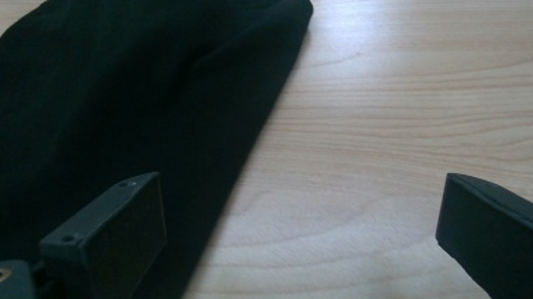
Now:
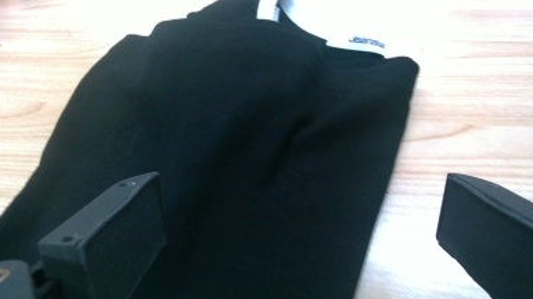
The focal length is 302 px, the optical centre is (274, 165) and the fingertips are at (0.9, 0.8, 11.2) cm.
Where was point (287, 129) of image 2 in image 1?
[186, 56]
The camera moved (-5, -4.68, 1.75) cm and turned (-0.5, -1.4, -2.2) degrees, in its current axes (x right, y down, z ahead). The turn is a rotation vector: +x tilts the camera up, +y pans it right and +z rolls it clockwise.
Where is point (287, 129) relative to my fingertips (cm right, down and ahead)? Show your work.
Match in image 1: (186, 56)
Lens distortion: small
Corrected for the turn = (186, 56) rotated by (0.5, 1.4, 2.2) degrees = (198, 51)
Disparity in x = 198 - 287 = -89 px
Pixels from centre = 198 - 274 = -76 px
Depth = (focal length × move right - pixels from centre × move ahead) / disparity = (302 × (-5) - (-76) × 1.75) / (-89) = (-1510 - (-133)) / (-89) = -1377 / (-89) = 15.5 cm
Right of the camera = (x - centre x) × depth / focal length = (287 - 274) × 15.5 / 302 = 0.7 cm
Down from the camera = (y - centre y) × depth / focal length = (129 - 165) × 15.5 / 302 = -1.8 cm
Offset = (right, down, depth) - fingertips = (0.7, -1.8, 15.5) - (0.9, 0.8, 11.2) = (-0.2, -2.6, 4.3) cm
Between the fingers? no
